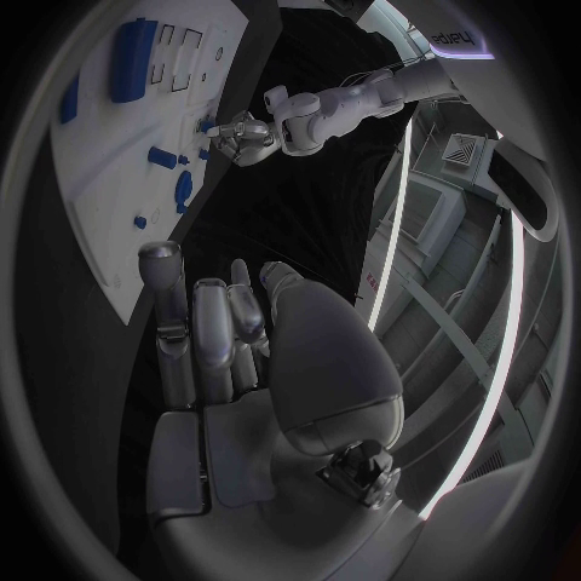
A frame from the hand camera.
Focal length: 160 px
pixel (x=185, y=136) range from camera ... 6.2 inches.
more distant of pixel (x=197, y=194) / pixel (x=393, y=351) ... Pixel (x=393, y=351).
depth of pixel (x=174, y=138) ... 5.6 inches.
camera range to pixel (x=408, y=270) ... 79.3 inches.
